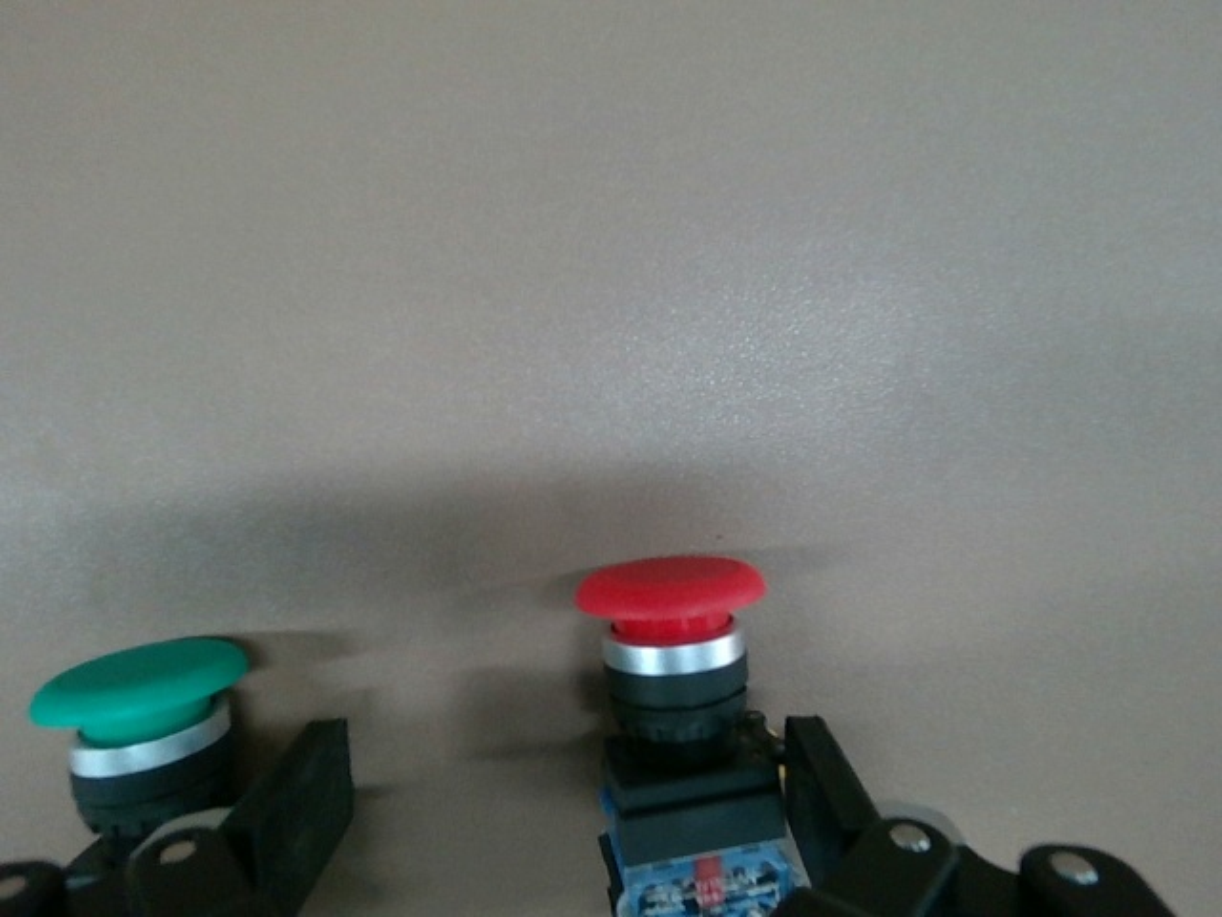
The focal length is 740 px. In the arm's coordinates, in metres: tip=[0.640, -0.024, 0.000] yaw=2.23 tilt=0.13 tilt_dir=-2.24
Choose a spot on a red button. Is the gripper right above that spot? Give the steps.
Red button: pixel (671, 595)
Going straight down, the gripper lands at: (570, 715)
Gap right in the image ≈ 0.024 m
Gap up in the image ≈ 0.032 m
Image right, in the arm's axes = (cos(yaw), sin(yaw)) = (cos(2.23), sin(2.23)) = (-0.612, 0.790)
Image up, in the arm's axes = (-sin(yaw), cos(yaw)) = (-0.790, -0.612)
Move = gap right * image right + gap up * image up = 0.024 * (-0.612, 0.790) + 0.032 * (-0.790, -0.612) = (-0.040, -0.001) m
Goal = tip + move = (0.640, -0.024) + (-0.040, -0.001) = (0.600, -0.025) m
Distance to move = sqrt((-0.040)^2 + (-0.001)^2) = 0.040 m
Lined up (within 0.02 m)? 0.040 >= 0.02, so no
